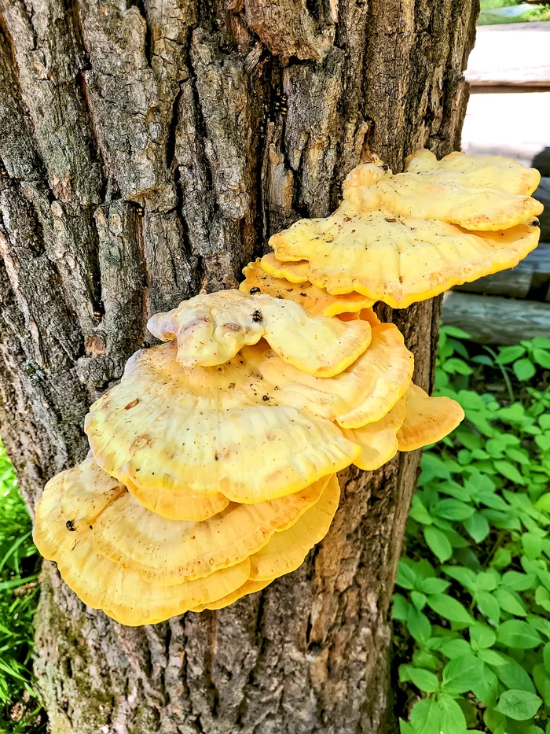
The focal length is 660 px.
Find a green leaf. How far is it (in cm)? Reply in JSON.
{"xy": [518, 705], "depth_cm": 87.3}
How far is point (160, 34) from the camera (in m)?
0.533
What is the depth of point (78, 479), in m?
0.583
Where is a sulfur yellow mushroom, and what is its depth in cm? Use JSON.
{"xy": [239, 421], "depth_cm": 49.1}
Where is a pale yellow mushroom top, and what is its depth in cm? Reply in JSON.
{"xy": [258, 320], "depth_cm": 51.3}
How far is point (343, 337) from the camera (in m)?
0.514
